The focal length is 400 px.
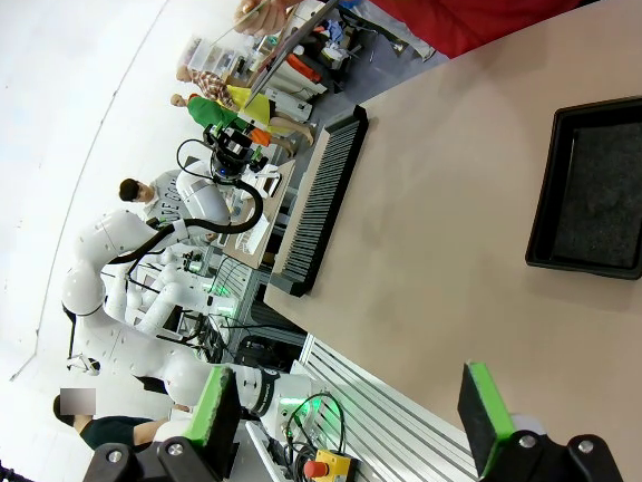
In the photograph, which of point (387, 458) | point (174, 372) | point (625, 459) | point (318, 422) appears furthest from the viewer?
point (318, 422)

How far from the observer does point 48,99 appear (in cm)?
397.1

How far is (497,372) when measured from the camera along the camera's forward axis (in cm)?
40.1

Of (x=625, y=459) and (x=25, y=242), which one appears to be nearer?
(x=625, y=459)

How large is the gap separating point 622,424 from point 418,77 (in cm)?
76.1

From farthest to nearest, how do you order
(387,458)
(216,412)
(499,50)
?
(387,458) → (499,50) → (216,412)

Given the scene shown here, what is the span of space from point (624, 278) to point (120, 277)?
2083 mm

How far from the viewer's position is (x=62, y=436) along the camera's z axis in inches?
122.69

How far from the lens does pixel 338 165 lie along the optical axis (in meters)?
0.97

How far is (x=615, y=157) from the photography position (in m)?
0.33

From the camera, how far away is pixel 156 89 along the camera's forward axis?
14.865 feet

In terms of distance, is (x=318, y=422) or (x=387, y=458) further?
(x=318, y=422)

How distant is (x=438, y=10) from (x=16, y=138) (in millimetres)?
5231

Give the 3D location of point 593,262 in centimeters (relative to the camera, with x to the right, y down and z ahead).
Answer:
(26.0, 1.8, 32.0)

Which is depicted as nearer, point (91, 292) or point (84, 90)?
point (91, 292)

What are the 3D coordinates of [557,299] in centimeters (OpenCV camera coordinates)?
(24.7, 5.9, 36.4)

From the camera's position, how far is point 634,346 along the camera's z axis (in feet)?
0.87

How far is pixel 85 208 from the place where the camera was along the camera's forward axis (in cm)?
435.3

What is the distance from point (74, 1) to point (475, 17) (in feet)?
18.24

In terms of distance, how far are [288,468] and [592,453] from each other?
1089 mm

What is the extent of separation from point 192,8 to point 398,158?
16.798 ft

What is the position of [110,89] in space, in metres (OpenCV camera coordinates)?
(-2.626, -1.904, 4.292)

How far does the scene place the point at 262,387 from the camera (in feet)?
3.25
